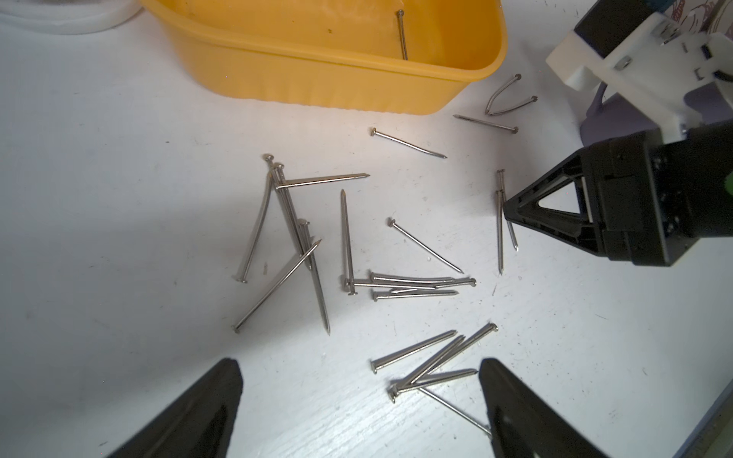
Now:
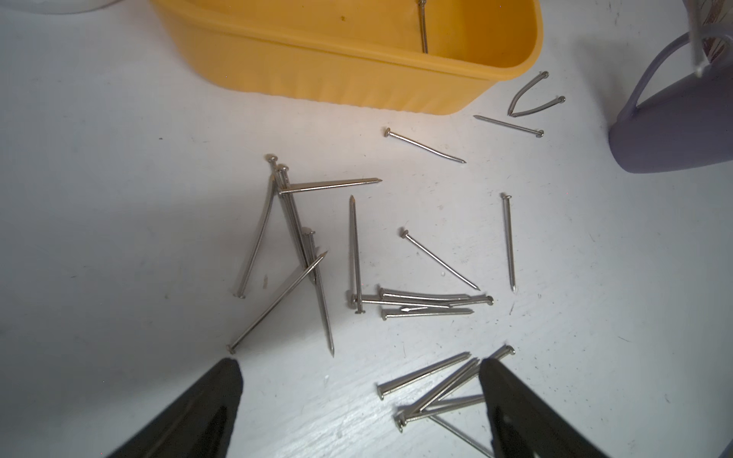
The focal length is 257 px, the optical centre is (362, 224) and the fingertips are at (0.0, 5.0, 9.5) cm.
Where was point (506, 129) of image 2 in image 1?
[483, 127]
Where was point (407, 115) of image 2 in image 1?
[391, 115]
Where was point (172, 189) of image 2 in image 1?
[178, 187]
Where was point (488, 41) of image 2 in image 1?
[462, 47]
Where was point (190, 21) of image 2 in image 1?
[195, 37]
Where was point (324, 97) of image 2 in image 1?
[314, 101]
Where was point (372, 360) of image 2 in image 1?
[366, 338]
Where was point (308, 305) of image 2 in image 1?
[305, 289]
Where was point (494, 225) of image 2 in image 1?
[475, 214]
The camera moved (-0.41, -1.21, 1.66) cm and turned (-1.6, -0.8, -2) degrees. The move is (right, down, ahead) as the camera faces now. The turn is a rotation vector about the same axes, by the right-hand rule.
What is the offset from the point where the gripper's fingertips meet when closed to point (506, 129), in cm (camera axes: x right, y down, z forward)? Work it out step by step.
In image 1: (483, 127)
Lens distortion: small
Corrected for the turn = (483, 127) rotated by (1.6, 0.8, 2) degrees = (492, 122)
Disparity in x = 492 - 506 = -14 px
Pixels from centre = 492 - 362 = 130 px
Depth = (focal length * move right - pixels from centre * move ahead) / disparity = (257 * (-0.41) - 130 * 1.66) / (-14) = (-105.37 - 215.8) / (-14) = -321.17 / (-14) = 22.9 cm
Right of the camera ~ 12.8 cm
Down from the camera ~ -7.9 cm
Offset = (right, down, depth) - fingertips = (12.8, -7.9, 22.9) - (0.0, 5.0, 9.5) = (12.8, -12.9, 13.4) cm
Would the fingertips close on that exact spot? no
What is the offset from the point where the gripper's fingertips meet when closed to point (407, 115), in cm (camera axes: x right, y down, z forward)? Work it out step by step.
In image 1: (391, 115)
Lens distortion: small
Corrected for the turn = (391, 115) rotated by (1.6, 0.8, 2) degrees = (399, 107)
Disparity in x = 399 - 407 = -8 px, too small to triangulate
Depth by eye ~ 20.8 cm
Right of the camera ~ 3.6 cm
Down from the camera ~ -8.3 cm
Offset = (right, down, depth) - fingertips = (3.6, -8.3, 20.8) - (0.0, 5.0, 9.5) = (3.6, -13.3, 11.3) cm
Would the fingertips close on that exact spot? no
